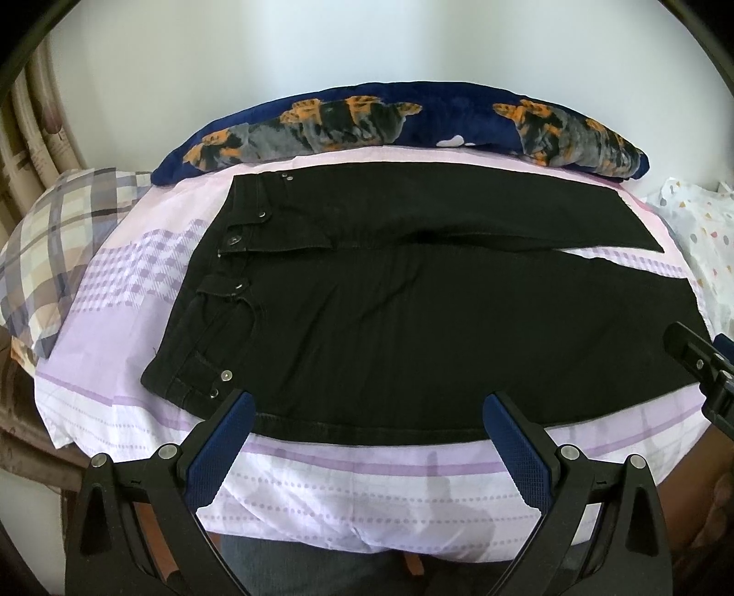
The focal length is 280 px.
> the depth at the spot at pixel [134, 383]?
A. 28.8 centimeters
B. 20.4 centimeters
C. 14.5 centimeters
B.
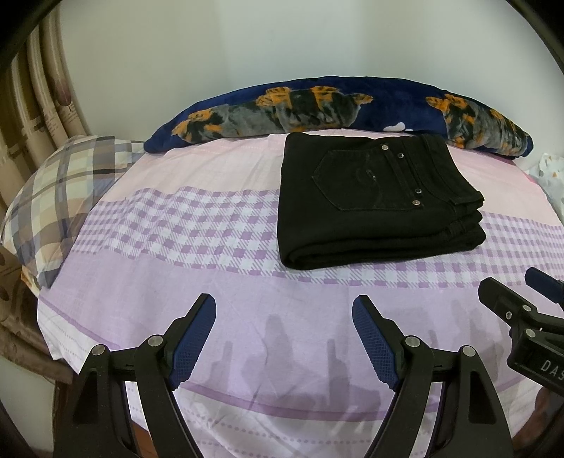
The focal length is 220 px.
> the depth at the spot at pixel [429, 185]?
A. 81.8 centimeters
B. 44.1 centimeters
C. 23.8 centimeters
C.
